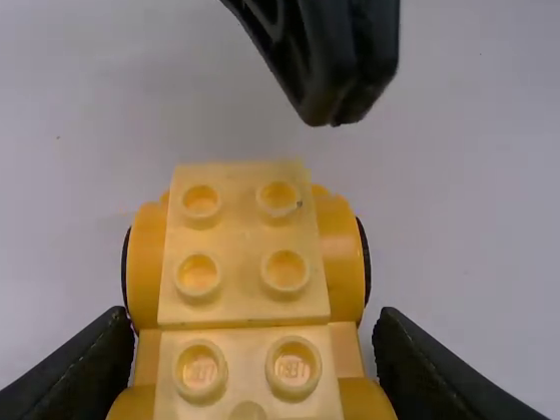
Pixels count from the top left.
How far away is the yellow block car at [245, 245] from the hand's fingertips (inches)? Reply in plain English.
approx 1.0 inches
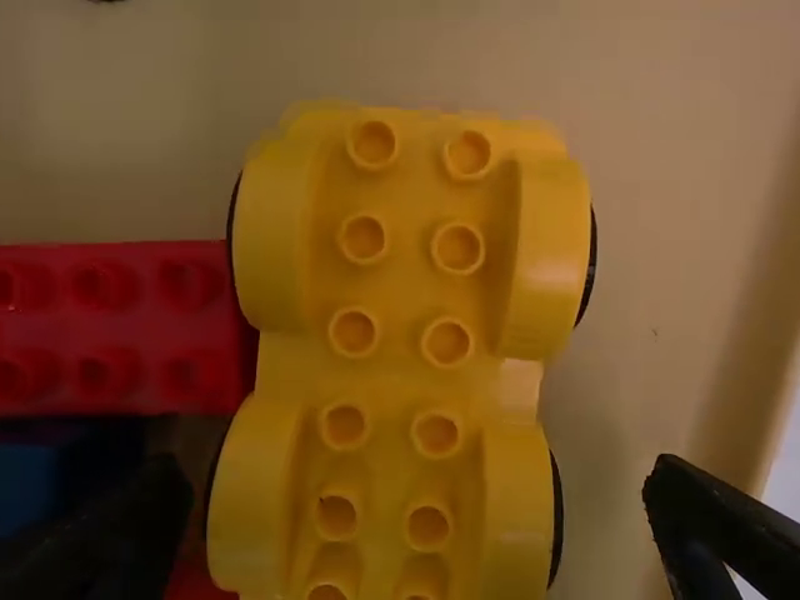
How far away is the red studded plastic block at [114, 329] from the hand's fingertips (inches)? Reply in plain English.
approx 2.4 inches
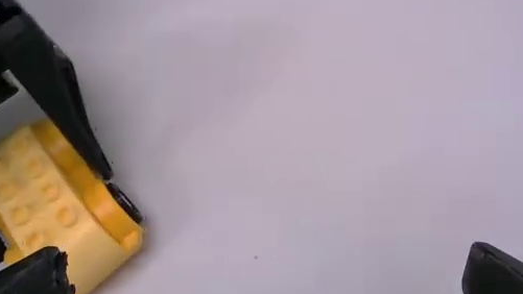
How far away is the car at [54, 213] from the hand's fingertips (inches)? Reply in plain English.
approx 5.5 inches
